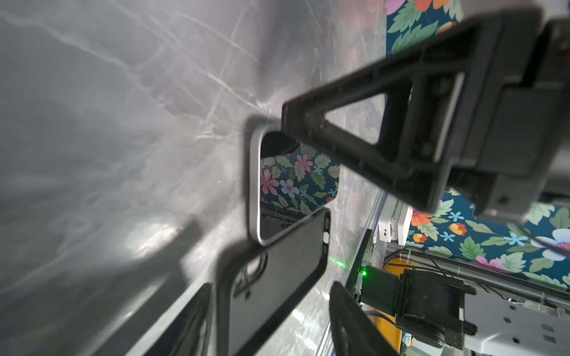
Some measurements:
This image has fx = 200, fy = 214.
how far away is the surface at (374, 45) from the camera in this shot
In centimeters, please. 31.7 centimeters.
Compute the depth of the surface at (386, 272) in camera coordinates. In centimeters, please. 35.3 centimeters.
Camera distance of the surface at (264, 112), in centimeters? 13.0 centimeters.
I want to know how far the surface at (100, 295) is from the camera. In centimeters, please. 7.2 centimeters.
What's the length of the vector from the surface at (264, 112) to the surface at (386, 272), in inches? 14.3 inches.
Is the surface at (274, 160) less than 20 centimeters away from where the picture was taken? Yep.
